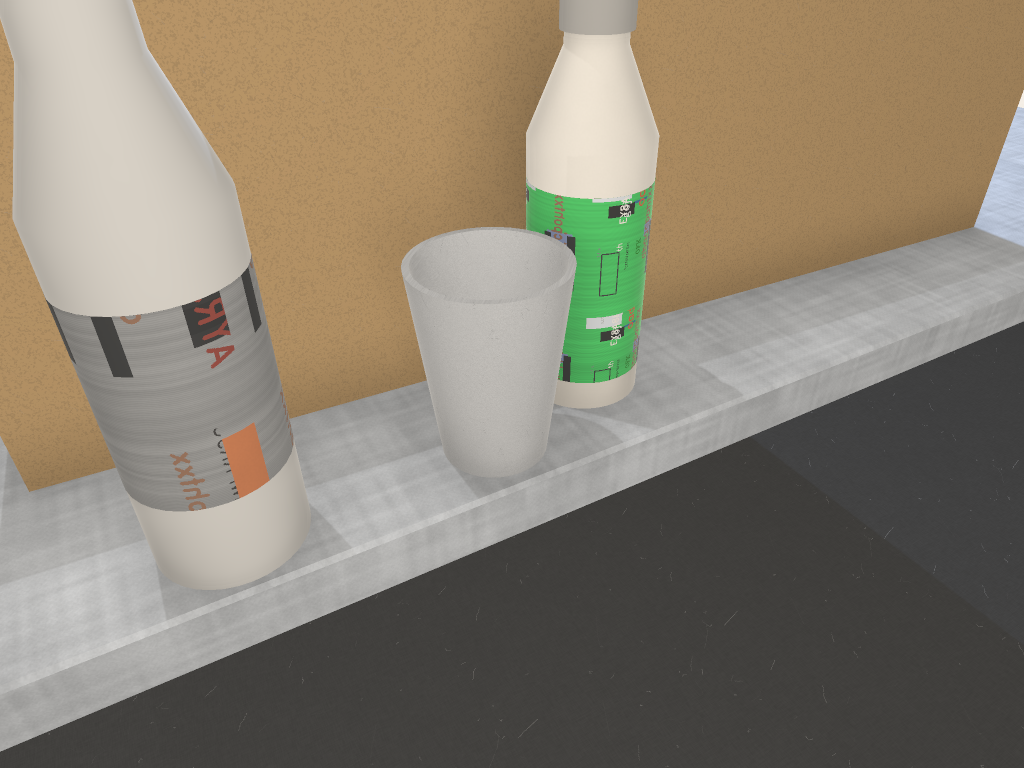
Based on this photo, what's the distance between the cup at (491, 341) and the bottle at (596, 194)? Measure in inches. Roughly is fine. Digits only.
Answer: 3
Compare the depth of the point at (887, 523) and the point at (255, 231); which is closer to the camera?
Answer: point at (255, 231)
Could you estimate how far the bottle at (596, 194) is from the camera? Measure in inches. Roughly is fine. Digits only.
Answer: 12
